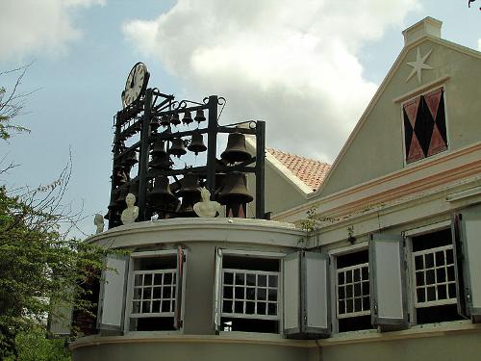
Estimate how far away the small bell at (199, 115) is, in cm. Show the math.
Edge pixels: (199, 108), (199, 122)
True span ≈ 31.8 cm
Span in pixels = 122 − 108 = 14 px
Focal length ≈ 720 px
Distance = focal length × true span / span in pixels = 720 × 31.8 / 14 = 1635.4 cm
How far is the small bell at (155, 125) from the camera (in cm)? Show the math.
Edge pixels: (154, 116), (155, 131)
True span ≈ 33.8 cm
Span in pixels = √((155 − 154)² + (131 − 116)²) = 15 px
Distance = focal length × true span / span in pixels = 720 × 33.8 / 15 = 1622.4 cm
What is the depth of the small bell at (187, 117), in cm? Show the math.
Edge pixels: (187, 111), (187, 124)
True span ≈ 30.4 cm
Span in pixels = 124 − 111 = 13 px
Distance = focal length × true span / span in pixels = 720 × 30.4 / 13 = 1683.7 cm
